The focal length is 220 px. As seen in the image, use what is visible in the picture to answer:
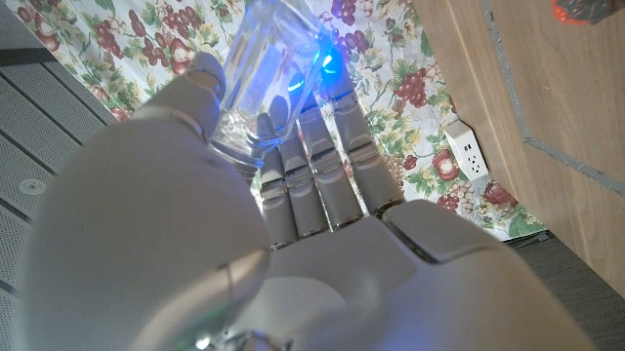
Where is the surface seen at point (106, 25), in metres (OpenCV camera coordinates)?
(-0.543, -0.386, 0.592)

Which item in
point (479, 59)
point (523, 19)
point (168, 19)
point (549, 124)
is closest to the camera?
point (523, 19)

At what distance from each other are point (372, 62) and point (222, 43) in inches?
15.21

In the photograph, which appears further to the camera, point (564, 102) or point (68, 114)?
point (68, 114)

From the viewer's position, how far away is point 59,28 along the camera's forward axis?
61.2 centimetres

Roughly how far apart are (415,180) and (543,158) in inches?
13.75

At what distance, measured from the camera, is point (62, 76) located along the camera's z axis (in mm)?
1236

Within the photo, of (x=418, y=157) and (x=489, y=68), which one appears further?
(x=418, y=157)

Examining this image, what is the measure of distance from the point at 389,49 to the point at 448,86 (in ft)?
0.562

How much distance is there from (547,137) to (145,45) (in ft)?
2.867

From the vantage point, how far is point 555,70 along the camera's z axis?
22.8 centimetres

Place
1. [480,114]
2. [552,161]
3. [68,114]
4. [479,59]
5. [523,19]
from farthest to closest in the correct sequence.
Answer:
[68,114]
[480,114]
[479,59]
[552,161]
[523,19]

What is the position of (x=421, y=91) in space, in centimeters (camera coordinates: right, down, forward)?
(29.4, -21.3, 56.4)

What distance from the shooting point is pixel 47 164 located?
1.030 metres

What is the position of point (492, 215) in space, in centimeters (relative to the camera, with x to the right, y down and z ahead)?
(56.4, 9.9, 66.5)

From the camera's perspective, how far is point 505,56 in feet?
0.946

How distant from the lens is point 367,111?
0.594 m

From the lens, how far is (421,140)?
620mm

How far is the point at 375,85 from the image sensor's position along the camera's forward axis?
56.4cm

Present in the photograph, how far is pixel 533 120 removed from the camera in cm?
30.1

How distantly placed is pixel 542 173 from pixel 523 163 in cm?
4.4

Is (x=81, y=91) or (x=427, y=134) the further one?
(x=81, y=91)

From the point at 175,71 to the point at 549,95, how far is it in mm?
768
